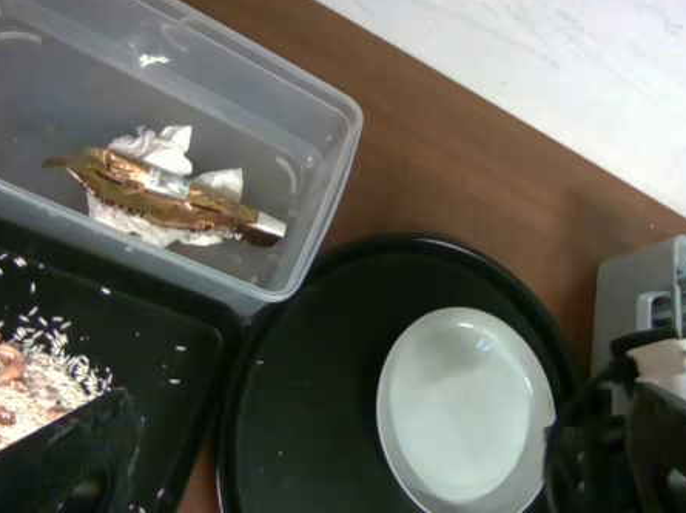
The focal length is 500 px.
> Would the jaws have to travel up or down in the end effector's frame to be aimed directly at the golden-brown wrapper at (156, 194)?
Shift down.
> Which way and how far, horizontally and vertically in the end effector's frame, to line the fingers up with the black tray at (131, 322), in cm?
Go 19.3 centimetres left and 15.0 centimetres down.
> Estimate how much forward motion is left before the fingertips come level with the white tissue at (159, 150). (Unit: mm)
Estimated 300 millimetres.
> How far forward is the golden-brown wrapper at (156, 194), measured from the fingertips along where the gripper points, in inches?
Close to 10.9 inches.
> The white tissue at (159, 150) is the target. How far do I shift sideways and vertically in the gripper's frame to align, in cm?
You'd move 17.5 centimetres left and 3.6 centimetres down.
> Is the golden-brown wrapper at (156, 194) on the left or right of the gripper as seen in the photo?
Left, as far as I can tell.
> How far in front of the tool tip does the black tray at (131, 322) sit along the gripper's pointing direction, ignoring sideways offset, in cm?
23.7 centimetres in the pointing direction.
